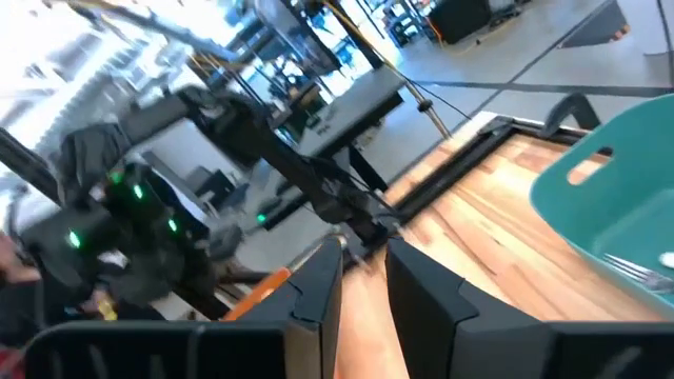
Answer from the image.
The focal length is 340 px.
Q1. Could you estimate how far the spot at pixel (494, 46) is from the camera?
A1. 140.3 in

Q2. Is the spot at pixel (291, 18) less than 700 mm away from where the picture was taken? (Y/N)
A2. N

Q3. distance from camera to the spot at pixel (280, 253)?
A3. 131.5 in

